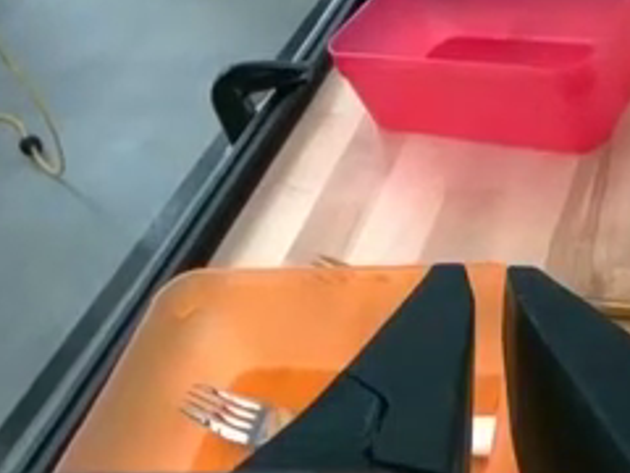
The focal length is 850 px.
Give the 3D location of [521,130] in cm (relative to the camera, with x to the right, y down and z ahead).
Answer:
(12.3, -6.3, 49.4)

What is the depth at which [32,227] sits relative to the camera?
2386mm

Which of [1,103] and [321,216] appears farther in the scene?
[1,103]

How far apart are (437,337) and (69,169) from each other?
2.567 metres

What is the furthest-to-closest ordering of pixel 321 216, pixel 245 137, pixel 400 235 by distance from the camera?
pixel 245 137 → pixel 321 216 → pixel 400 235

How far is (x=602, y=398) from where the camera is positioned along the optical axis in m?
0.069

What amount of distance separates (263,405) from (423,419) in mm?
371

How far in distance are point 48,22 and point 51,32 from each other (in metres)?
0.108

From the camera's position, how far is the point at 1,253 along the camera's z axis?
7.706 feet

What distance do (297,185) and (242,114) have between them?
105 millimetres

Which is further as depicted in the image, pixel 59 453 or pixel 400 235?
pixel 400 235

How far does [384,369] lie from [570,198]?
411 millimetres

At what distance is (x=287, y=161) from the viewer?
0.591 metres

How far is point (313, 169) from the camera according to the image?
1.888 ft

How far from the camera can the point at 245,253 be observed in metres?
0.538

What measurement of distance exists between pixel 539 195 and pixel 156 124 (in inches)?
85.12

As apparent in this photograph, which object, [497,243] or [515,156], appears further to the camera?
[515,156]

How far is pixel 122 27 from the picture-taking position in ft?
10.338

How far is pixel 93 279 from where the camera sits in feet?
6.931

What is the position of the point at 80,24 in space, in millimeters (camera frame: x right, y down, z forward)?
(-894, -817, 3315)

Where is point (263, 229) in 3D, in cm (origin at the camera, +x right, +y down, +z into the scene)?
(-3.1, -0.5, 54.8)

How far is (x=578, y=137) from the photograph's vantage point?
0.475 m

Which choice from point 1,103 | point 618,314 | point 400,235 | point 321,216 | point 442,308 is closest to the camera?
point 442,308
